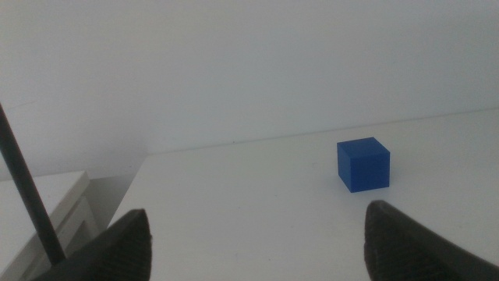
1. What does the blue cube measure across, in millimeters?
66
